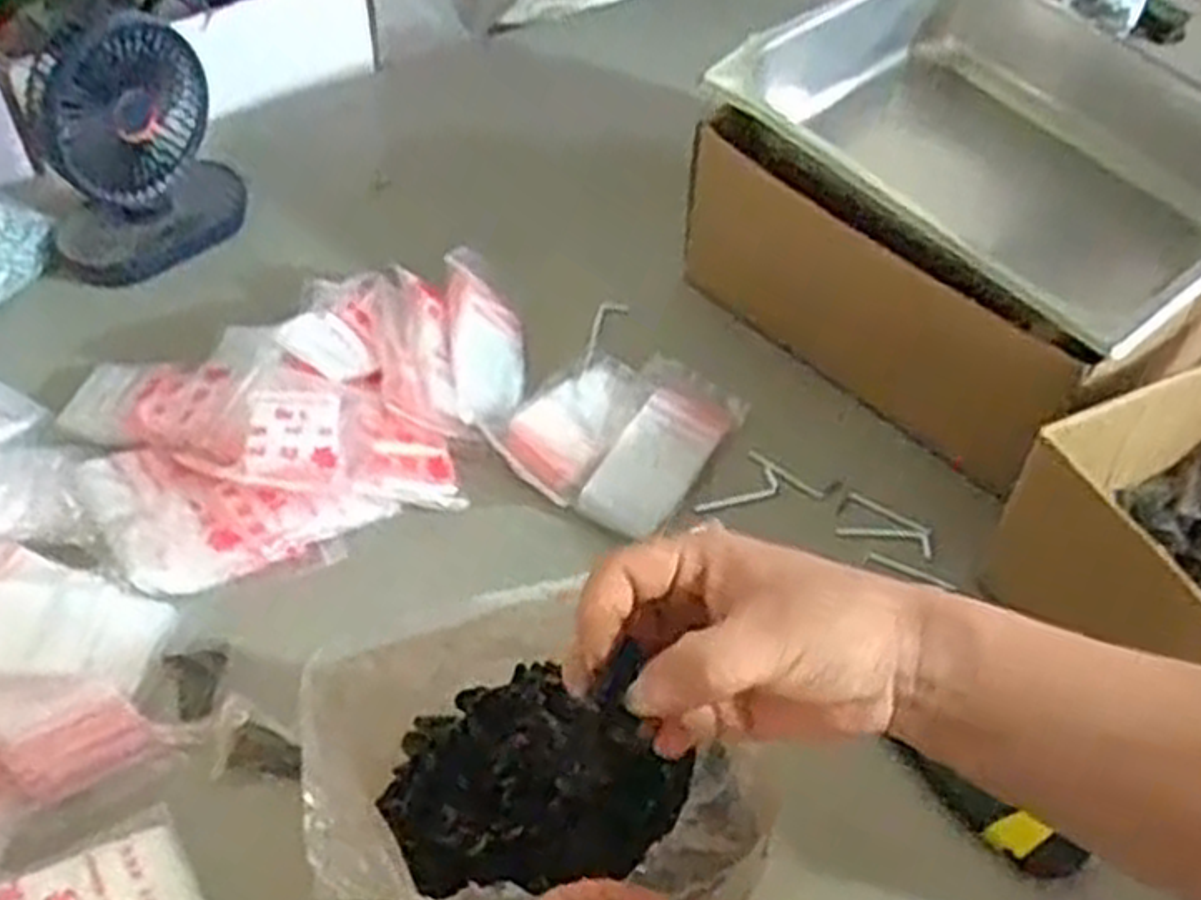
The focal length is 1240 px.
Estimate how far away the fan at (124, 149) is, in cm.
86.6
